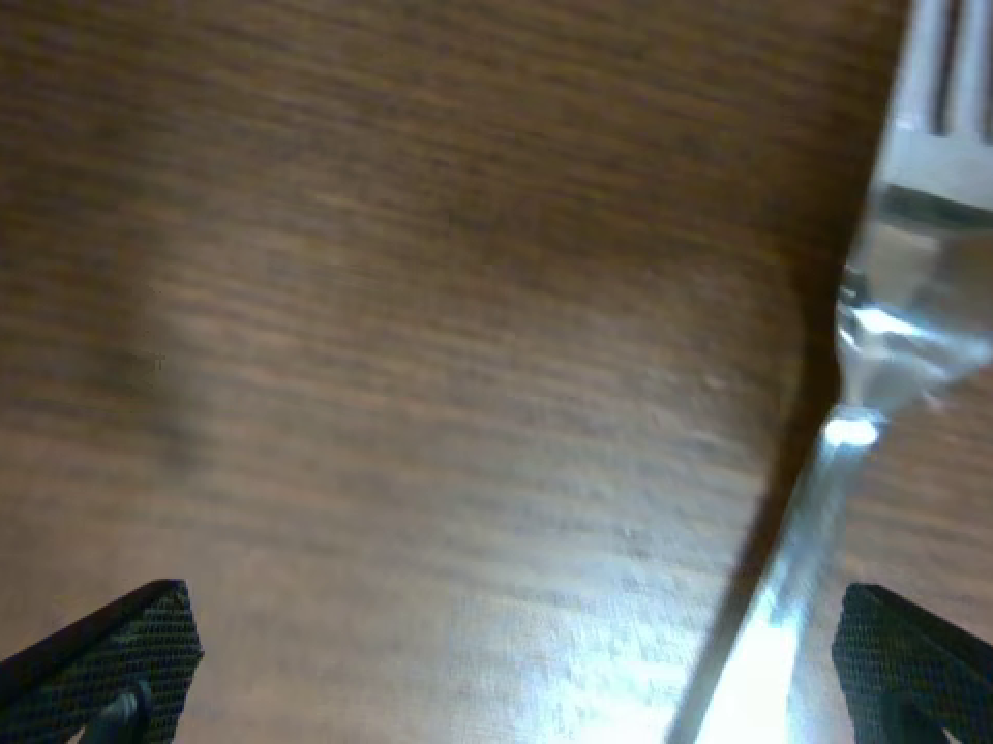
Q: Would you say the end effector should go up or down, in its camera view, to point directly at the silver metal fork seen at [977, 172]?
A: up
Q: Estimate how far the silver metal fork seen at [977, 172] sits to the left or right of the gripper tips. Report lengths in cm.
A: right: 6.0
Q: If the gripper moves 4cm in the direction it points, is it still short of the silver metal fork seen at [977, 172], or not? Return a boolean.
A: false
